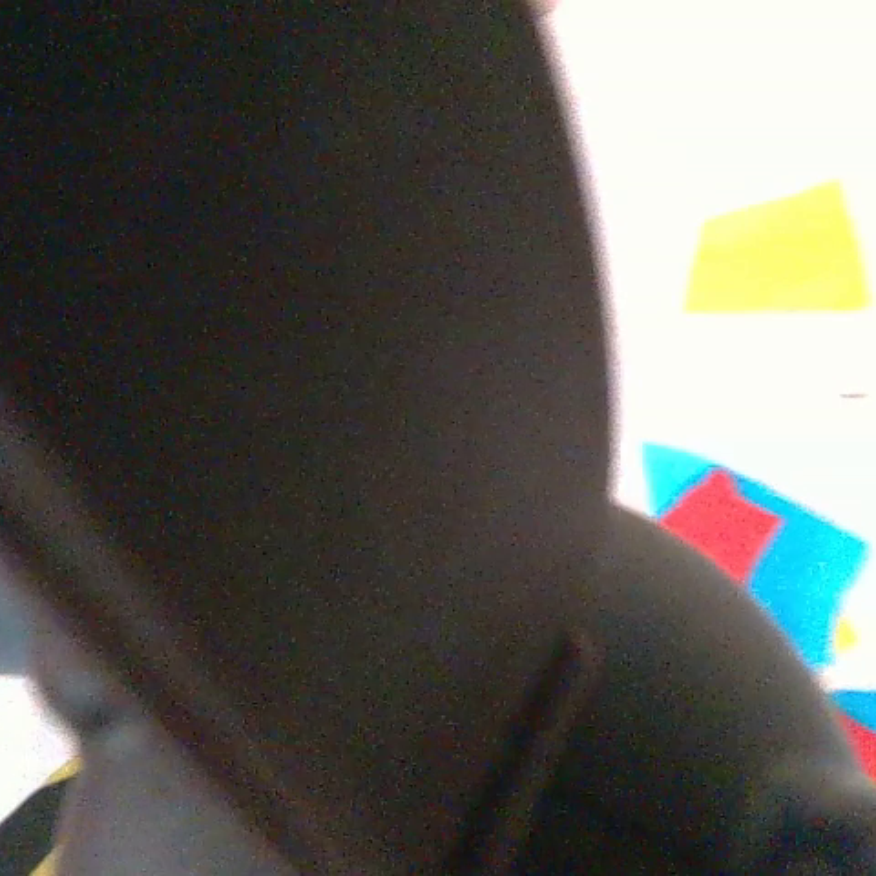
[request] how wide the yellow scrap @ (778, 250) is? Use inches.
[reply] 2.2 in
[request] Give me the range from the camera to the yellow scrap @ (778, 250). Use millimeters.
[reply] 256 mm
